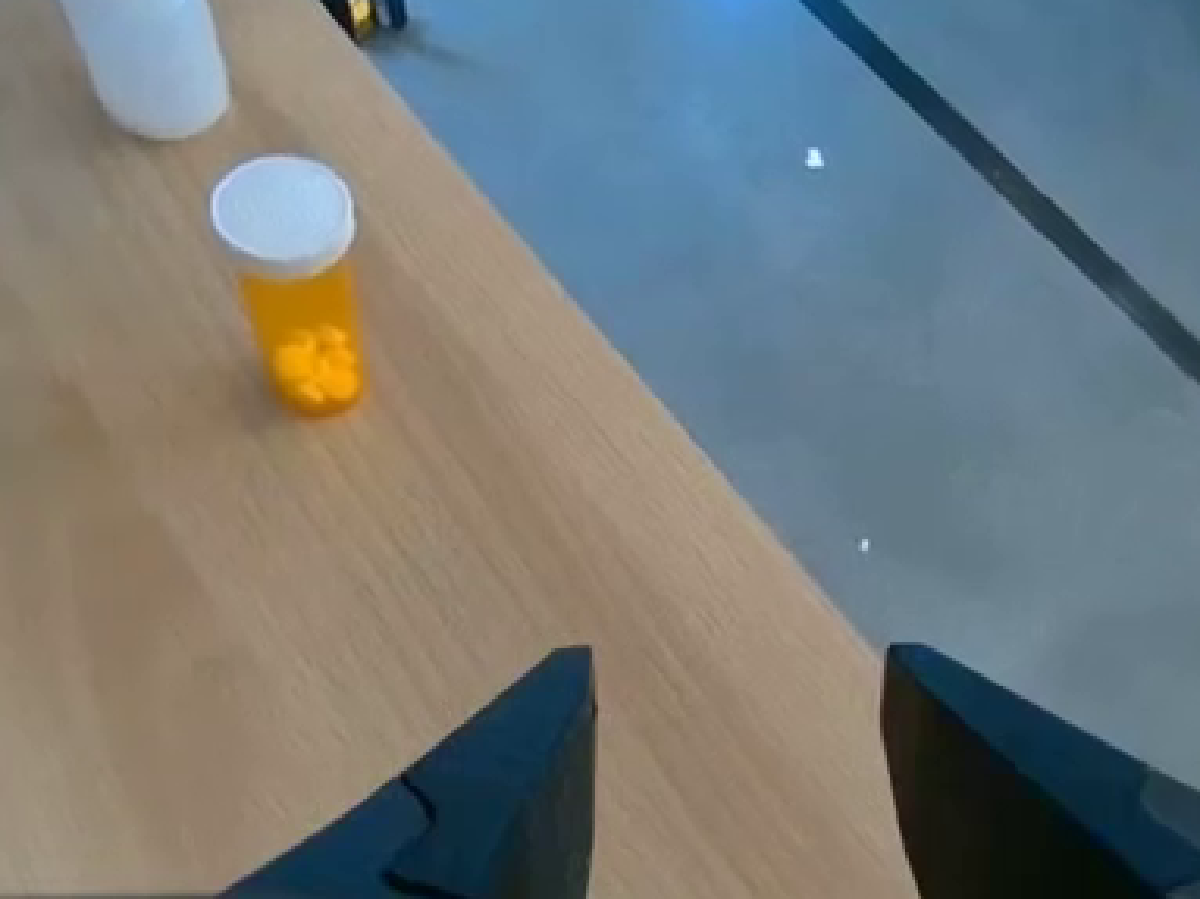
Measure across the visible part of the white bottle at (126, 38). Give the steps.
Real size ≈ 3.3 cm
Endpoints: (81, 52), (211, 15)
Size in pixels = √((211 − 81)² + (52 − 15)²) = 135 px
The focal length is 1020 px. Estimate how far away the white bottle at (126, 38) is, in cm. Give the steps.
Depth = focal length × real size / size in pixels = 1020 × 3.3 / 135 = 24.9 cm
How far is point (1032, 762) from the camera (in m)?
0.076
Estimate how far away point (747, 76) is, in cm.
176.2
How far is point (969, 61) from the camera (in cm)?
189.0
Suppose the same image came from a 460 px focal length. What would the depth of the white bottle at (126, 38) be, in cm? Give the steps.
Depth = focal length × real size / size in pixels = 460 × 3.3 / 135 = 11.2 cm
